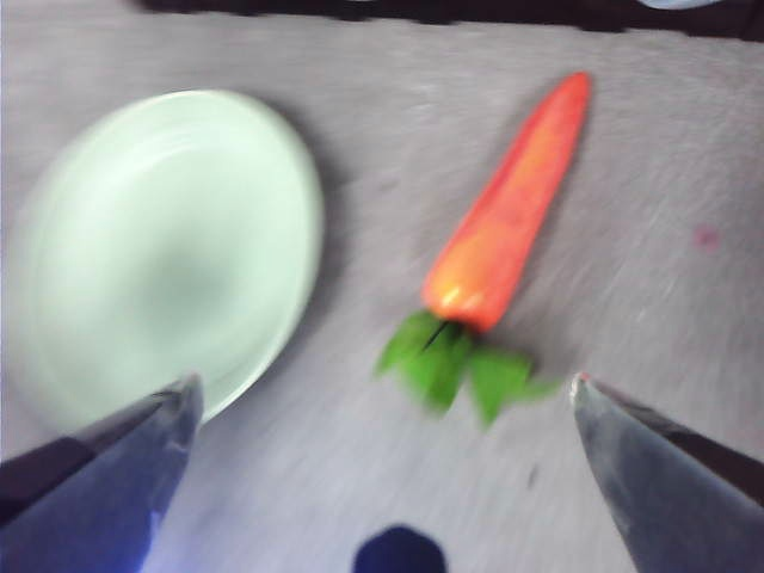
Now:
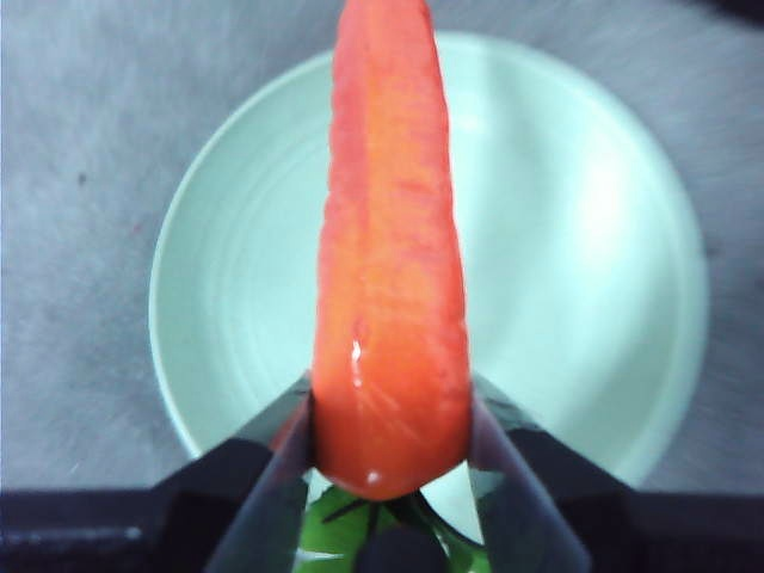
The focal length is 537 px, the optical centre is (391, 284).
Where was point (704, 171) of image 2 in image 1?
[346, 131]
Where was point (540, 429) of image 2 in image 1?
on the gripper
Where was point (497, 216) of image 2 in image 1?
[228, 204]
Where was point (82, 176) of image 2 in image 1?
out of view
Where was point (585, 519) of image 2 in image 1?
on the gripper
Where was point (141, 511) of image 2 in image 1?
on the gripper
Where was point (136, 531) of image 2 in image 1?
on the gripper
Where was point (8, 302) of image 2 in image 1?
out of view
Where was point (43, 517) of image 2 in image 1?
on the gripper
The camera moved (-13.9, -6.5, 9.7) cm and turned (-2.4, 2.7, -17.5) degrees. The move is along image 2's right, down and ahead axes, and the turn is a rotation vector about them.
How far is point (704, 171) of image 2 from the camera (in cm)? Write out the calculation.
Same point in image 1: (346, 131)
Lens distortion: small
Corrected for the turn = (346, 131) rotated by (2.4, -2.7, 17.5) degrees = (372, 96)
Parallax in x = 372 - 704 = -332 px
Pixels from centre = 372 - 391 = -19 px
Depth = (focal length * move right - pixels from centre * move ahead) / parallax = (537 * (-13.9) - (-19) * 9.7) / (-332) = (-7464.3 - (-184.3)) / (-332) = -7280 / (-332) = 21.9 cm
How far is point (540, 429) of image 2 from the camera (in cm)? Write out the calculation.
Same point in image 1: it moves with the camera, so can't triangulate
Depth: about 10.1 cm
